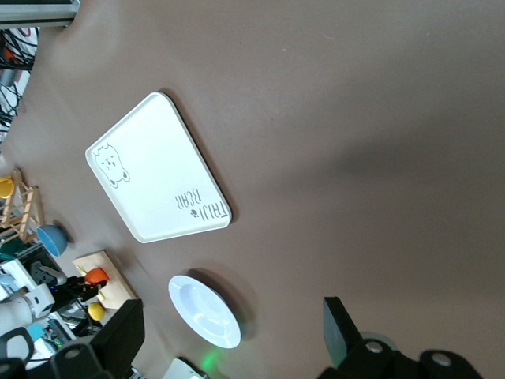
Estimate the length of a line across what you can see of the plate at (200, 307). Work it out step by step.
True size ≈ 21.9 cm
Edge pixels: (172, 278), (238, 344)
Apparent size = √((238 - 172)² + (344 - 278)²) = 93 px
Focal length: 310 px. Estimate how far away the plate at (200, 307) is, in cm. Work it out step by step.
Depth = focal length · true size / apparent size = 310 · 21.9 / 93 = 73.0 cm
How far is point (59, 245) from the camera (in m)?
1.12
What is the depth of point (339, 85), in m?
0.35
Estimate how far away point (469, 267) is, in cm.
35.8
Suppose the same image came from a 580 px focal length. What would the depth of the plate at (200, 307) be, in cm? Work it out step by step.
Depth = focal length · true size / apparent size = 580 · 21.9 / 93 = 136.6 cm
